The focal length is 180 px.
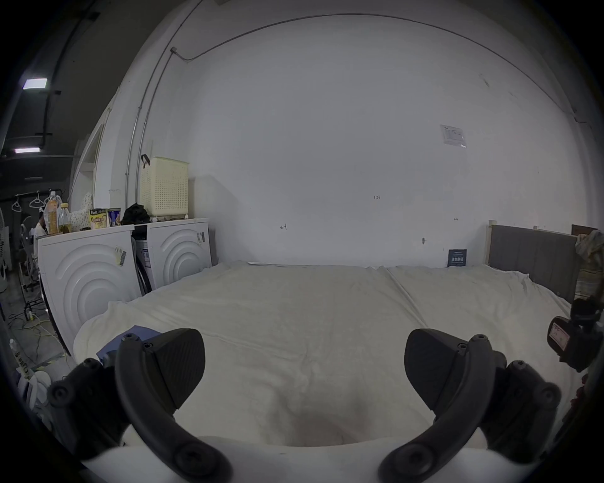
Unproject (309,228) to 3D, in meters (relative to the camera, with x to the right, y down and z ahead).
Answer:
(0.050, -0.091, 1.223)

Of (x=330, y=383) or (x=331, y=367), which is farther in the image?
(x=331, y=367)

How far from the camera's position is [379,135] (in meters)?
1.017

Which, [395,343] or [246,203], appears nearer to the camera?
[395,343]

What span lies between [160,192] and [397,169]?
1680mm

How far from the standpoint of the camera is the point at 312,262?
1.248 metres

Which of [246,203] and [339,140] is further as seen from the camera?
[246,203]

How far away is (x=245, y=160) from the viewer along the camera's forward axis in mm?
1271

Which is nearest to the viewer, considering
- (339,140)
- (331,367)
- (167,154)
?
(331,367)

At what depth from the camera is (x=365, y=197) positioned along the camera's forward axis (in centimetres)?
110.5

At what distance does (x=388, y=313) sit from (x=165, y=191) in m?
1.554

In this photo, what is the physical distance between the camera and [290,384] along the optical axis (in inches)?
11.28

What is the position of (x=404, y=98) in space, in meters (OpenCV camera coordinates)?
(0.767, -1.075, 0.907)

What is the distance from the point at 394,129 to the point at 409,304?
3.703 feet

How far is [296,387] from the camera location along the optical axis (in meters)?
0.278

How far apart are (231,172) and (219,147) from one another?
304 mm

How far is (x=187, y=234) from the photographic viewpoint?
41.82 inches

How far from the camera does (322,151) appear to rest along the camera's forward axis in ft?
3.700

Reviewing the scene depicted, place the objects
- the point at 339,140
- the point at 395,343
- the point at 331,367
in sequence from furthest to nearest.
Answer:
the point at 339,140 > the point at 395,343 > the point at 331,367

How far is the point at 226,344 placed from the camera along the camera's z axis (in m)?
0.397

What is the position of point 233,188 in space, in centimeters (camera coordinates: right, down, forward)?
(-54.9, -43.2, 132.9)

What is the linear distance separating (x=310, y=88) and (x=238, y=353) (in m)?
1.653

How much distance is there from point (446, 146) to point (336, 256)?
1172 mm
